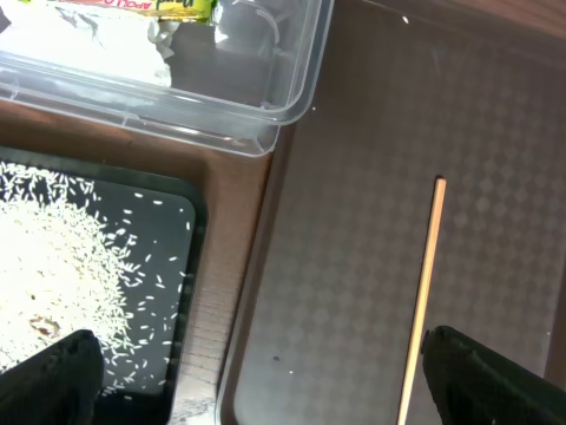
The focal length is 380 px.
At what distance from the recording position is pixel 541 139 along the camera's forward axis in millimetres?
366

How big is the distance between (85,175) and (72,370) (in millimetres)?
245

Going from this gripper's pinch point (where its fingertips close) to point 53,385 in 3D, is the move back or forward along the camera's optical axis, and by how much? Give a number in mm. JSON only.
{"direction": "back", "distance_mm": 23}

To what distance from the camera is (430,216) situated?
34.2cm

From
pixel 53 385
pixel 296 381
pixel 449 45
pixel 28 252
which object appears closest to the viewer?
pixel 53 385

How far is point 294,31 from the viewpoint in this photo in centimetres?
31.2

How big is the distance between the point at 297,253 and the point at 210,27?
0.648 ft

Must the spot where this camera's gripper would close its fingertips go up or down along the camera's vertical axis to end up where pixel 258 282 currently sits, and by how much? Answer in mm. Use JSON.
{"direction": "down", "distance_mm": 23}

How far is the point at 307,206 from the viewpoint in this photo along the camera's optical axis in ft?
1.056

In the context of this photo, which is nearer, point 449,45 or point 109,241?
point 109,241

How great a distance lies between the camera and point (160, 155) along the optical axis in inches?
11.89

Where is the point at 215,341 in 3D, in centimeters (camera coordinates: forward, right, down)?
(30.6, -5.5, 10.4)

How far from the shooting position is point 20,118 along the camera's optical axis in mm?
283

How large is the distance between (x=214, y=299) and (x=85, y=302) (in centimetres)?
9.9

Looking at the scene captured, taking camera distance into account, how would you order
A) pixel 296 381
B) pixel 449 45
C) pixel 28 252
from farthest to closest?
pixel 449 45, pixel 296 381, pixel 28 252

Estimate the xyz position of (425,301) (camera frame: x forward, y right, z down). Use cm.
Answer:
(33.9, 12.3, 7.7)

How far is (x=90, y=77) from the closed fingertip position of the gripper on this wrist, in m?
0.201

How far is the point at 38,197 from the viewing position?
28.2 centimetres

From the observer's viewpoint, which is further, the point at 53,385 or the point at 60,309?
the point at 60,309

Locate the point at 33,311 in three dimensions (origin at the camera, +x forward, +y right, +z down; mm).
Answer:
(279, -191, 75)

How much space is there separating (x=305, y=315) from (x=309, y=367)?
0.142 feet

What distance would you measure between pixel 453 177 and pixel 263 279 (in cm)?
19.0

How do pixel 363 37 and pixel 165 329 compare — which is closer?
pixel 165 329

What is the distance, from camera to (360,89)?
1.096 ft

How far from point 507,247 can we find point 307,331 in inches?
7.77

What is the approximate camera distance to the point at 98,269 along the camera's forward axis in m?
0.289

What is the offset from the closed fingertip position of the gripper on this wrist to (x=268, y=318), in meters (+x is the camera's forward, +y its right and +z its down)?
(0.218, -0.006, 0.052)
